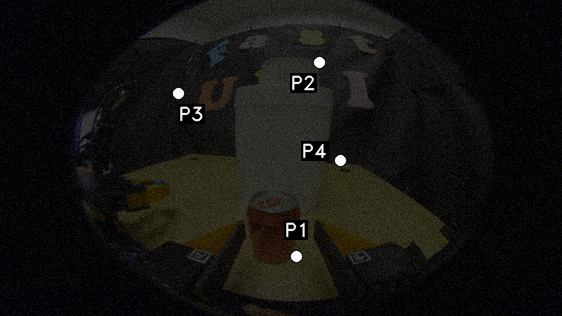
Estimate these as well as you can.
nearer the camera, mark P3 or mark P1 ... mark P1
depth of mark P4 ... 79 centimeters
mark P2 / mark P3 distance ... 115 centimeters
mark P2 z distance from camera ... 66 centimeters
